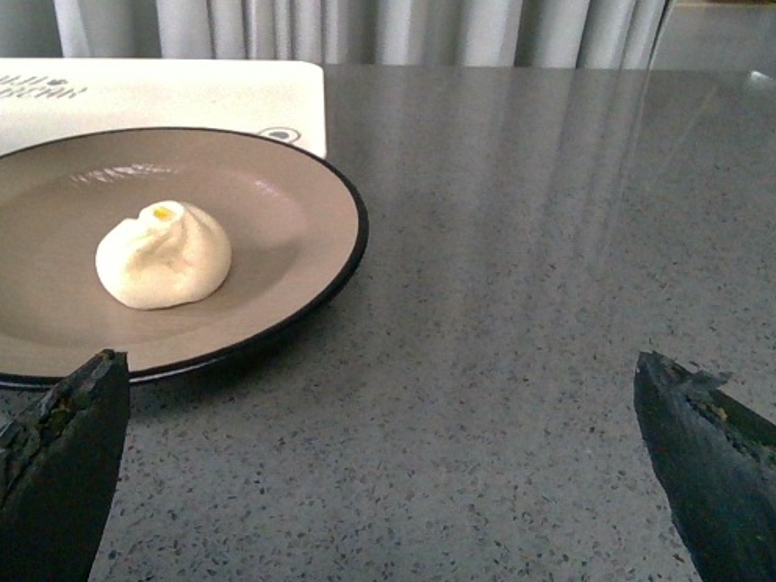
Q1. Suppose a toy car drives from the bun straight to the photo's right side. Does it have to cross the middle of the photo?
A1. yes

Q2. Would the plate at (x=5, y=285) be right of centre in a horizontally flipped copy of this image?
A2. yes

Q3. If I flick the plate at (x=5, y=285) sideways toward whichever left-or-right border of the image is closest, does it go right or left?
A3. left

